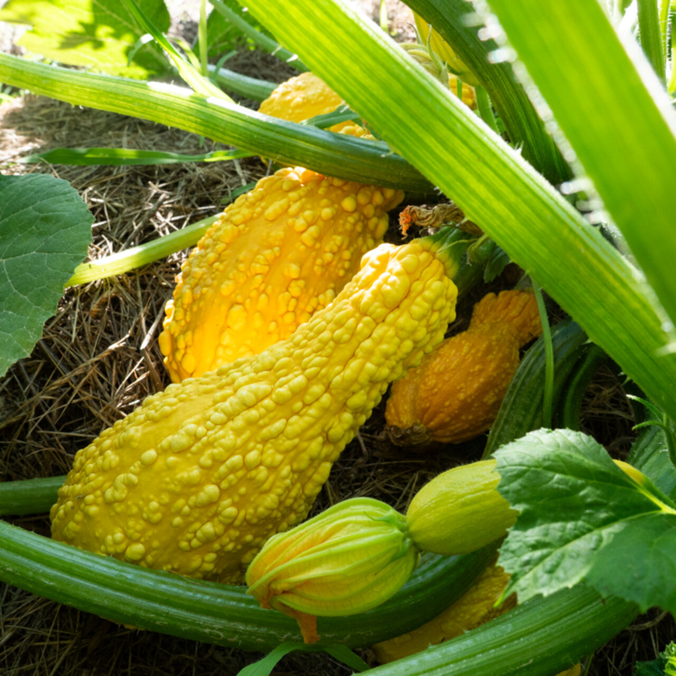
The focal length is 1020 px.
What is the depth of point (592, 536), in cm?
37.0
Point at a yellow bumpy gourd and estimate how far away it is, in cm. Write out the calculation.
Location: (253, 427)
Edges: (88, 549), (449, 268)
Apparent span = √((449 − 88)² + (549 − 268)²) = 457 px
Physical span ≈ 22.7 cm
Distance from the camera = focal length × physical span ÷ apparent span = 1020 × 22.7 ÷ 457 = 50.7 cm
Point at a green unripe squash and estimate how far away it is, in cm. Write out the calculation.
Location: (460, 511)
Edges: (409, 534), (497, 492)
Apparent span = √((497 − 409)² + (534 − 492)²) = 98 px
Physical span ≈ 4.1 cm
Distance from the camera = focal length × physical span ÷ apparent span = 1020 × 4.1 ÷ 98 = 42.7 cm
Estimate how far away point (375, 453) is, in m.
0.611
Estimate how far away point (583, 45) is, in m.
0.312
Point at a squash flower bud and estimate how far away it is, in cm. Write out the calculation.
Location: (334, 564)
Edges: (253, 595), (407, 534)
Apparent span = √((407 − 253)² + (595 − 534)²) = 166 px
Physical span ≈ 6.9 cm
Distance from the camera = focal length × physical span ÷ apparent span = 1020 × 6.9 ÷ 166 = 42.4 cm
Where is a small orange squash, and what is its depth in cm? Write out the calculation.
Location: (463, 374)
Edges: (400, 444), (534, 296)
Apparent span = √((534 − 400)² + (444 − 296)²) = 200 px
Physical span ≈ 11.4 cm
Distance from the camera = focal length × physical span ÷ apparent span = 1020 × 11.4 ÷ 200 = 58.1 cm
